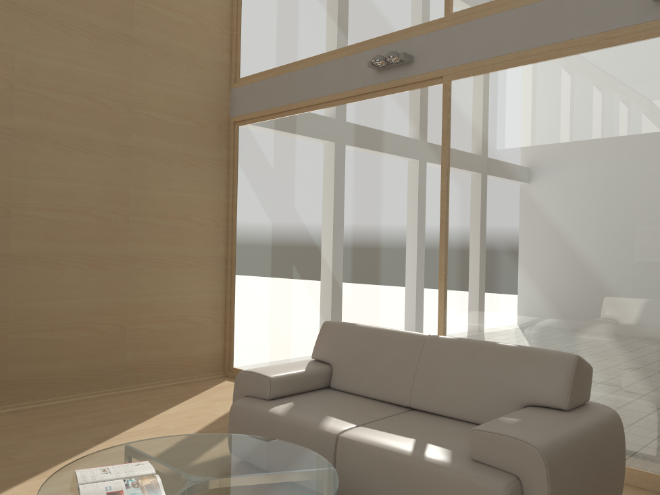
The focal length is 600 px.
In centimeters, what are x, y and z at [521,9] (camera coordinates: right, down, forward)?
(129, -160, 402)

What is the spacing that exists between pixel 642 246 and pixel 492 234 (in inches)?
38.0

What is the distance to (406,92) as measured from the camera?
4.72 m

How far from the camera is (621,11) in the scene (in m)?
3.58

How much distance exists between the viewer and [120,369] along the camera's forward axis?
5.44 metres

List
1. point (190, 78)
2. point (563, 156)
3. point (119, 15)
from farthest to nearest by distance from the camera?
point (190, 78), point (119, 15), point (563, 156)

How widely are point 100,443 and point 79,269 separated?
1706mm

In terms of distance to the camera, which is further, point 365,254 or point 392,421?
point 365,254

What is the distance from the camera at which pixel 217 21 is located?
6.15m

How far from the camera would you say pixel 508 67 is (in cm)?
408

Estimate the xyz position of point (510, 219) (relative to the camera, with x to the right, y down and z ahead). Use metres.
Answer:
(1.22, -0.19, 4.05)

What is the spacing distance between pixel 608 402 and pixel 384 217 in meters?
2.11

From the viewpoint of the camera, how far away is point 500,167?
411 centimetres

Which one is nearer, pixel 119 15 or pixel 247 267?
pixel 119 15

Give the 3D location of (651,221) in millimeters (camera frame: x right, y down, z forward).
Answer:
(1851, -148, 3443)

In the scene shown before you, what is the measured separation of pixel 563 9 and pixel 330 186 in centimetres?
231

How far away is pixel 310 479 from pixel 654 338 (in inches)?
86.2

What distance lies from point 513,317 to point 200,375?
11.0 ft

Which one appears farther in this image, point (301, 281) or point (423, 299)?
point (301, 281)

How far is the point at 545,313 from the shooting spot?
3.87 metres

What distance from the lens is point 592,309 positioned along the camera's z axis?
3666mm

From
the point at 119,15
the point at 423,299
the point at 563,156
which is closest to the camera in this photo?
the point at 563,156

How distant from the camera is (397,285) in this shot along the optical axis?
15.6 ft
